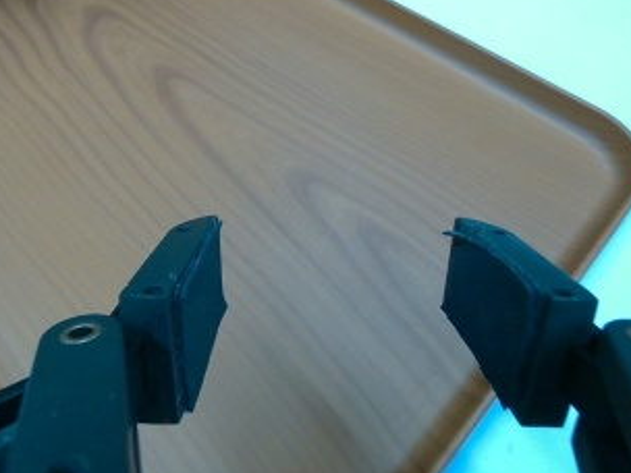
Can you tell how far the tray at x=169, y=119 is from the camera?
21.4 cm.

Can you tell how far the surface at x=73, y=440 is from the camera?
4.9 cm.

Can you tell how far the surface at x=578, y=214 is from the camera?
19.4 cm.

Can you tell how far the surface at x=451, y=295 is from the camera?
10.7 cm.

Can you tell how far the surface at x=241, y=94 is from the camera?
22.5 cm.

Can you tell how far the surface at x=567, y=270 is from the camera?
17.6 cm.

